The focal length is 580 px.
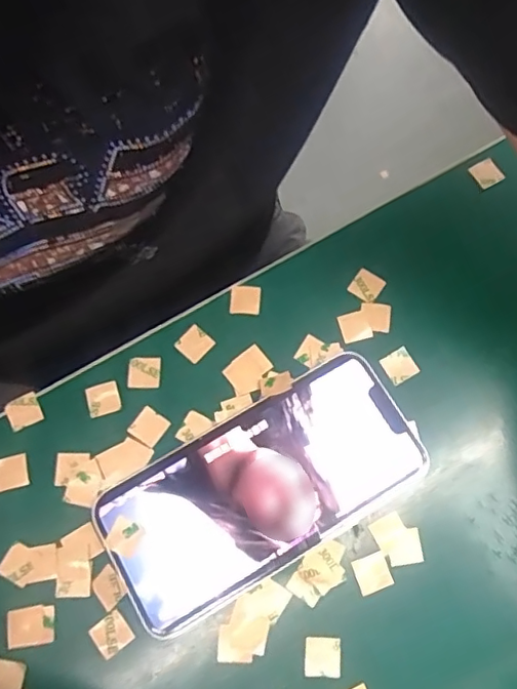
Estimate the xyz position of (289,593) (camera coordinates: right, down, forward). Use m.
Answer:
(0.014, 0.111, 0.254)

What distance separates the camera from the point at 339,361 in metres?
0.28

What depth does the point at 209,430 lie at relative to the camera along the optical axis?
280 millimetres

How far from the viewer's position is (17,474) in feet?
0.91

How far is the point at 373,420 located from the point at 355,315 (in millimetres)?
58

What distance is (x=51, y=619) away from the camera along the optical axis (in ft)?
0.84

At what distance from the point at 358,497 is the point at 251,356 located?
0.284 ft

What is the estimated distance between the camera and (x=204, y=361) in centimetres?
29.3

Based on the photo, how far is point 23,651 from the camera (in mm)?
253

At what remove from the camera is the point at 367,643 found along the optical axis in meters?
0.25

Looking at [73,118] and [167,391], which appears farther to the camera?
[167,391]

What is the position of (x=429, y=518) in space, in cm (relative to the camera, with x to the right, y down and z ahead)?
(7.9, 8.1, 26.2)

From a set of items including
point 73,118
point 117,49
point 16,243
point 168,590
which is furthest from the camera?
point 16,243

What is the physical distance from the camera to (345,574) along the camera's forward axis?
10.01 inches

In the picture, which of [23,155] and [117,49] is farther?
[23,155]

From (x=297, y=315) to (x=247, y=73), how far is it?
0.387ft

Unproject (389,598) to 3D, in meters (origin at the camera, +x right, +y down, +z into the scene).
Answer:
(0.059, 0.114, 0.253)

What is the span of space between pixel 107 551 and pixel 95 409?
6.8 cm

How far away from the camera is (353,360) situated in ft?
0.91

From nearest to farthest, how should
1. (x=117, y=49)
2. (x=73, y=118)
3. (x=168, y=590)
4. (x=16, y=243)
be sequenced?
(x=117, y=49) → (x=73, y=118) → (x=168, y=590) → (x=16, y=243)

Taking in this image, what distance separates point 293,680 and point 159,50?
0.822 feet

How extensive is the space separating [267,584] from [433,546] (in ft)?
0.26
